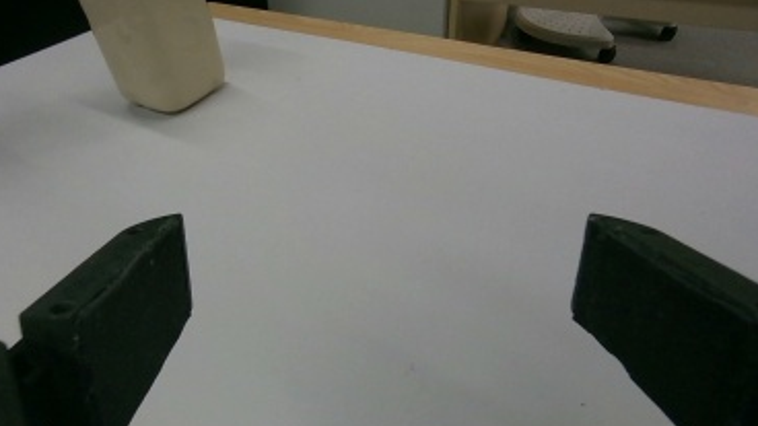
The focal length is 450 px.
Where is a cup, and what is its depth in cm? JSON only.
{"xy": [143, 5], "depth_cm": 33.2}
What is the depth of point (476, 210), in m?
0.273
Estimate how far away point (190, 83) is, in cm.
38.8
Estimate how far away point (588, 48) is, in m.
1.663
